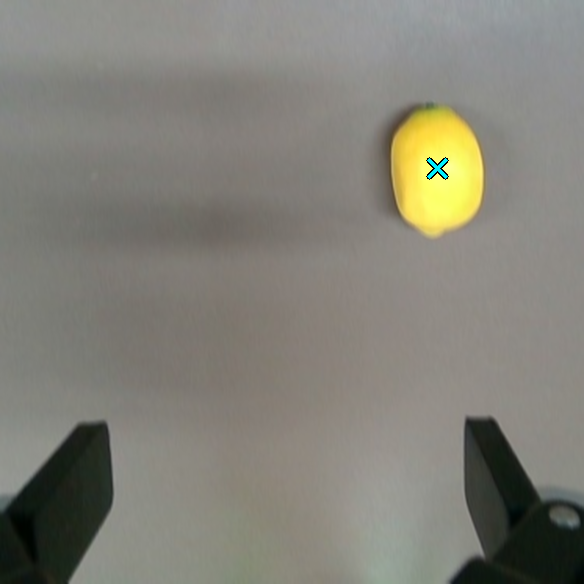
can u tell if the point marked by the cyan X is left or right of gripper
right

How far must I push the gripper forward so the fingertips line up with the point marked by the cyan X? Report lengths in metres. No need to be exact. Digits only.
0.23

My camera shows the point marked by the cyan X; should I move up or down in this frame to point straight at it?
up

